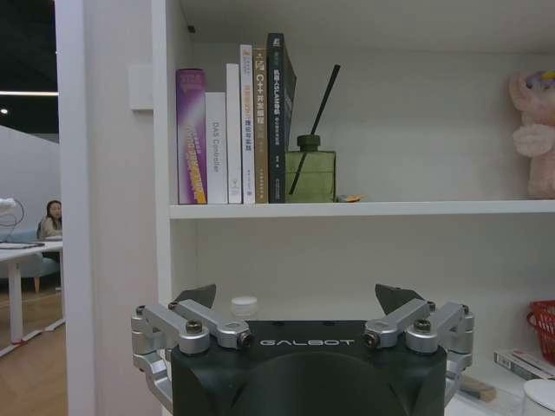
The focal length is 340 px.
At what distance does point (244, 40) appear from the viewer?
0.67 metres

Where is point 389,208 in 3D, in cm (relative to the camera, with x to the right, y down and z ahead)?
(15.7, -0.6, 48.0)

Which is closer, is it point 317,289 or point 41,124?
point 317,289

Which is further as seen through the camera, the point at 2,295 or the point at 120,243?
the point at 2,295

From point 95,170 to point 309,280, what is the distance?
0.49 meters

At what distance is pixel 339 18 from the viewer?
596 mm

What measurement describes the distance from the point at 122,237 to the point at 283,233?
327mm

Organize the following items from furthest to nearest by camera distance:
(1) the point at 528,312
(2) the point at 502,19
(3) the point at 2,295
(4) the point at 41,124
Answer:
(4) the point at 41,124 > (3) the point at 2,295 > (1) the point at 528,312 > (2) the point at 502,19

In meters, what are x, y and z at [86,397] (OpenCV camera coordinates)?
(-0.390, 0.375, 0.685)

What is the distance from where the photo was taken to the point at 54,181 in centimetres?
516.0

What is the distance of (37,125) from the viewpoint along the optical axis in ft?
16.86

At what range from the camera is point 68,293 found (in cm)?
67.1

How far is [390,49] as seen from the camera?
71.4 cm

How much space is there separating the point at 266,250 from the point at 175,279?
0.834 ft

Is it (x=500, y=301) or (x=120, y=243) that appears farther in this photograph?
(x=500, y=301)

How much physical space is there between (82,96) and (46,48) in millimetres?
5987

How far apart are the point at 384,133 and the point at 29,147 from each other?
5757 mm

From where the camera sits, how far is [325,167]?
0.59 metres

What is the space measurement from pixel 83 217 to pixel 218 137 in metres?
0.36

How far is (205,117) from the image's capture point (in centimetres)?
51.2

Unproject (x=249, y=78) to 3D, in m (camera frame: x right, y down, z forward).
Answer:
(-0.044, -0.201, 0.509)

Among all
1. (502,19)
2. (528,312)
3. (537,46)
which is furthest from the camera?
(528,312)

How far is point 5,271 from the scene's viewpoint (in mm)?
4153
